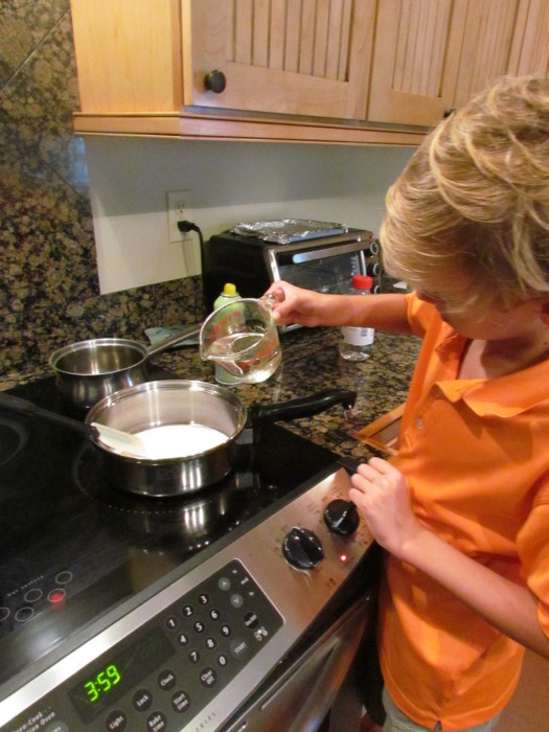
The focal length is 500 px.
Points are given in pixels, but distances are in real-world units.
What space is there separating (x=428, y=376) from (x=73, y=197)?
0.73m

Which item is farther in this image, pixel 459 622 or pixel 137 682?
pixel 459 622

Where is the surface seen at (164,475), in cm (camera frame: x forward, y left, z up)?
(62, 14, -14)

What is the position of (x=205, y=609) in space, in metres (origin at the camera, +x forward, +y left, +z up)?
(0.51, 0.07, -0.25)

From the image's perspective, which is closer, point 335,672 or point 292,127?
point 335,672

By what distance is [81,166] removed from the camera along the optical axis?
37.1 inches

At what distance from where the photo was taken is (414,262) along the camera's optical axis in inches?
18.9

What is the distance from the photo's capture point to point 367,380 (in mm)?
1012

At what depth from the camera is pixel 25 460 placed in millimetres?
721

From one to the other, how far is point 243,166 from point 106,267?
1.43 ft

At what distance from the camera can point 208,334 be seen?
89 cm

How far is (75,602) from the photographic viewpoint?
0.50m

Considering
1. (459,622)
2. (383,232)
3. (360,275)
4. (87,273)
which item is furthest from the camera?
(360,275)

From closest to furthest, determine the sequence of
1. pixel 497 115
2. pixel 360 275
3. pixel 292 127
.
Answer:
1. pixel 497 115
2. pixel 292 127
3. pixel 360 275

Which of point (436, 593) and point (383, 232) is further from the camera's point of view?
point (436, 593)

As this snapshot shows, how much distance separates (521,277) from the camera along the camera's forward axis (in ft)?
1.40

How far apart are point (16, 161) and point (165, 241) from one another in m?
0.34

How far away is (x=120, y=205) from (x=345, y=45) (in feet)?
1.72

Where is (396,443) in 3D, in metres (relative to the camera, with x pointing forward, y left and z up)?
(0.81, -0.20, -0.13)

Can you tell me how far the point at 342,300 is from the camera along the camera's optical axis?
0.91 meters

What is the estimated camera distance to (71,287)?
3.28 feet

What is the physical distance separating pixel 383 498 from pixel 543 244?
0.32 meters

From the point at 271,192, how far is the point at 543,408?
3.31 feet
